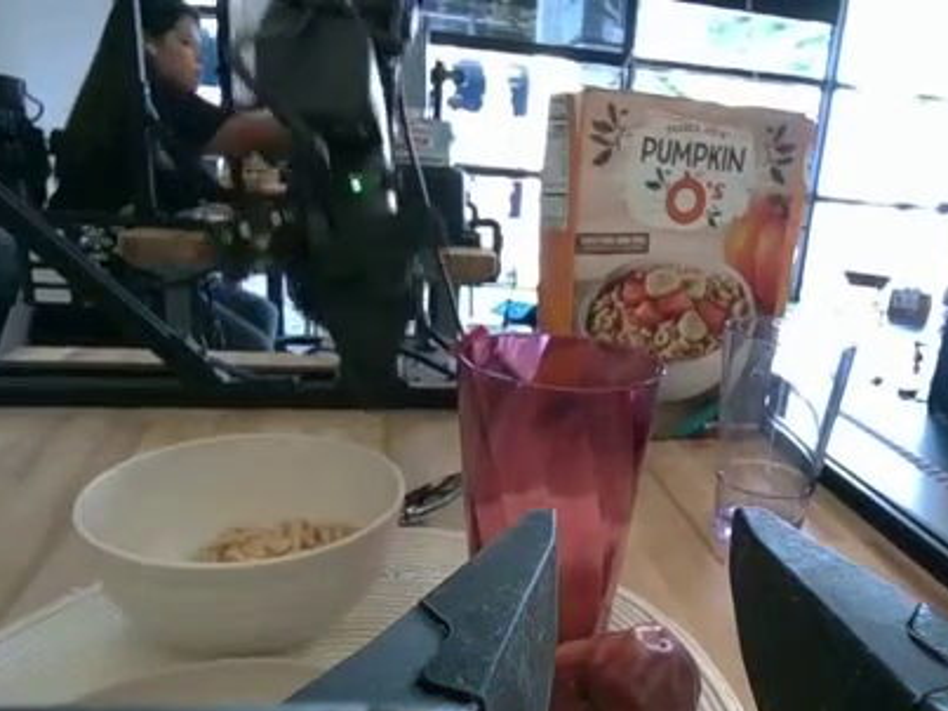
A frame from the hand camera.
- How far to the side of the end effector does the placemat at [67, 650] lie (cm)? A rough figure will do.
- 20 centimeters left
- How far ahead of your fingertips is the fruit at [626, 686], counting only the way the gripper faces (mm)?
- 97 millimeters
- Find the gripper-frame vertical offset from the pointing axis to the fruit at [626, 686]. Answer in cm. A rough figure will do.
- 10 centimeters down
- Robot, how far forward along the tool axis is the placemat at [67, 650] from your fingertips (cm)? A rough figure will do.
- 13 centimeters
